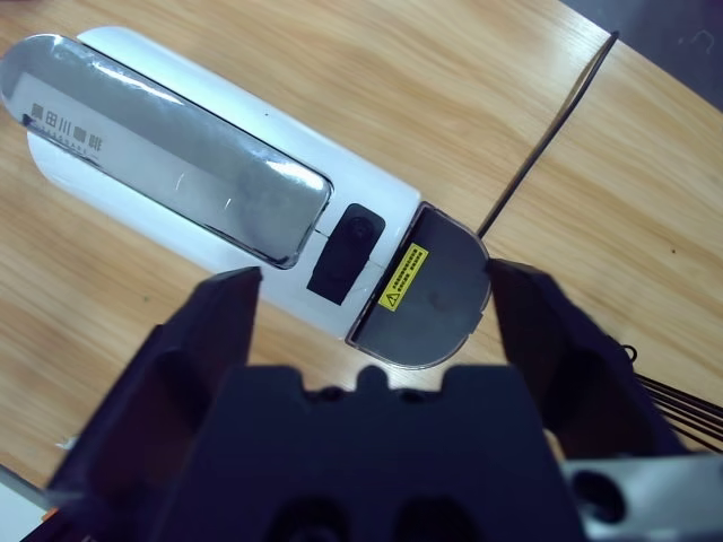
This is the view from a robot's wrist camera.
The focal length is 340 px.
Distance of the point at (176, 288) from the lens in cm? Digits only.
37.9
Distance of the point at (667, 258) from the lens in cm? Digits only.
39.0
Distance of the point at (698, 388) from the lens in cm? Digits only.
40.1
